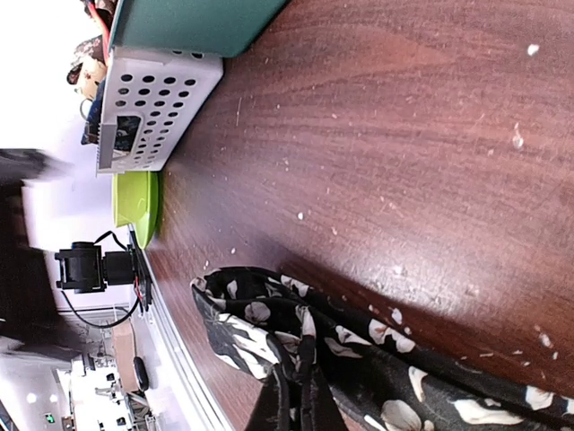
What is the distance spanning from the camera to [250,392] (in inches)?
7.06

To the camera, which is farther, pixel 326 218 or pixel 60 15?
pixel 60 15

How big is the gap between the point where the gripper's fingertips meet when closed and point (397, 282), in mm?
46

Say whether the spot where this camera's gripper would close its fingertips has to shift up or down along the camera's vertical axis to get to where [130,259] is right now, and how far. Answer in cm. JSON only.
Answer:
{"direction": "down", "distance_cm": 2.6}

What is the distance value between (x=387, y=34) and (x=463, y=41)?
3.1 centimetres

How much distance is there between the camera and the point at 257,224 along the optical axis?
0.543 feet

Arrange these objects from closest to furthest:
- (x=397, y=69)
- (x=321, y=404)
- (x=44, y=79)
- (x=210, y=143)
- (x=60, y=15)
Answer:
(x=321, y=404) → (x=397, y=69) → (x=210, y=143) → (x=60, y=15) → (x=44, y=79)

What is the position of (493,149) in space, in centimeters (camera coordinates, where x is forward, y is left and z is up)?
(6.8, -5.4, 1.7)

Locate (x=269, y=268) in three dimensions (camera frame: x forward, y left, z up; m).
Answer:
(0.156, 0.011, -0.028)

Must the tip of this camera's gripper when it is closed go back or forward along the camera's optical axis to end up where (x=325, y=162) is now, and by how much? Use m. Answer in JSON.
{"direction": "forward", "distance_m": 0.029}

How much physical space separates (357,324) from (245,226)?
0.309ft

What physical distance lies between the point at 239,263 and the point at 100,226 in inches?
25.16

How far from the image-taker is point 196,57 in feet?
0.606

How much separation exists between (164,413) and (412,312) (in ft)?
2.025

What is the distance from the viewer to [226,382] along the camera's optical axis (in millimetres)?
211

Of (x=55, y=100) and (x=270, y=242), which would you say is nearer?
(x=270, y=242)

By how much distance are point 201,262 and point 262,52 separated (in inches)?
6.55

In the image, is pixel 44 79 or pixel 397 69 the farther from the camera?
pixel 44 79

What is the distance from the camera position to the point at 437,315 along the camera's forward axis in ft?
0.267

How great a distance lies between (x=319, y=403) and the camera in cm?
6.6

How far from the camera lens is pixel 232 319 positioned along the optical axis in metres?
0.104

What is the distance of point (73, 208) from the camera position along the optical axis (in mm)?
591

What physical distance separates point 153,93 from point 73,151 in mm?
534

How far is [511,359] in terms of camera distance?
61 millimetres

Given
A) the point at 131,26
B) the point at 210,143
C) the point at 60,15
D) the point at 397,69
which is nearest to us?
the point at 397,69

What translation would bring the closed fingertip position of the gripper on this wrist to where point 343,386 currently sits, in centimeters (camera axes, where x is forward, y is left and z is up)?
(0.3, -1.7, -0.6)

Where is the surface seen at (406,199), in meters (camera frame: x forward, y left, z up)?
(0.091, -0.036, 0.004)
